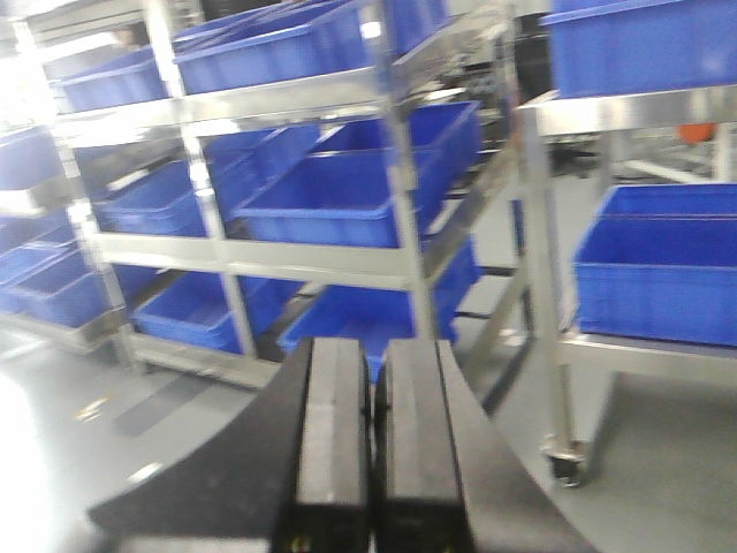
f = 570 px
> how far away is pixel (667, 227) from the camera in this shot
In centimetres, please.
Depth: 139.5 centimetres.
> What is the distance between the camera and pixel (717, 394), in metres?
It's about 1.506 metres away.
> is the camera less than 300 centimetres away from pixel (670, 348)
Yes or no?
yes
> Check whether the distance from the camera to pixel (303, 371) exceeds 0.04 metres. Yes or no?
yes
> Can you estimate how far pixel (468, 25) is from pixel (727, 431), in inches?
roughly 47.1 inches
